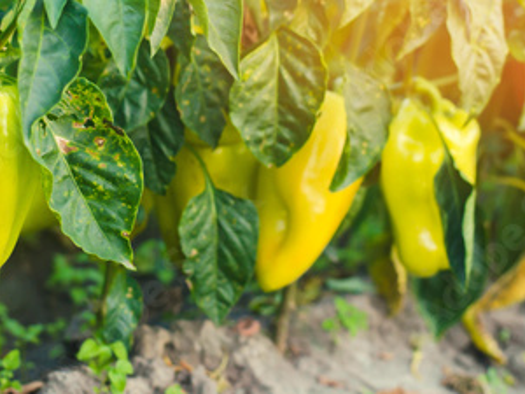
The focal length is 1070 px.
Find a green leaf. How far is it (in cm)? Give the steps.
Pixel: (90, 172)
Edge pixels: (69, 86), (116, 261)
Size in pixels = √((116 - 69)² + (261 - 86)²) = 181 px
Real size ≈ 9.9 cm
Distance from the camera = focal length · real size / size in pixels = 1070 · 9.9 / 181 = 58.5 cm
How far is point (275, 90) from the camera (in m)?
0.69
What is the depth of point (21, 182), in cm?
59.1
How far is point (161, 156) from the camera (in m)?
0.71
